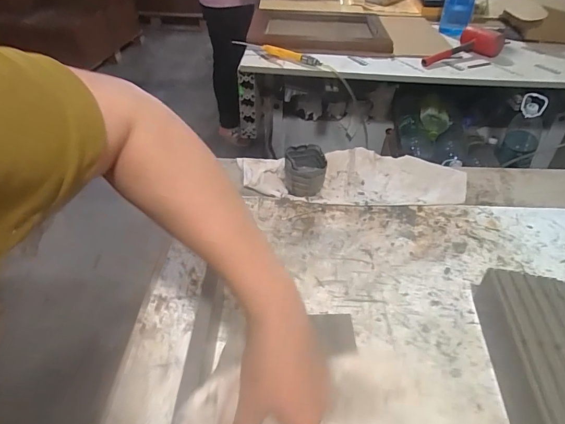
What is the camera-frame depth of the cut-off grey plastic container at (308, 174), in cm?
63.1
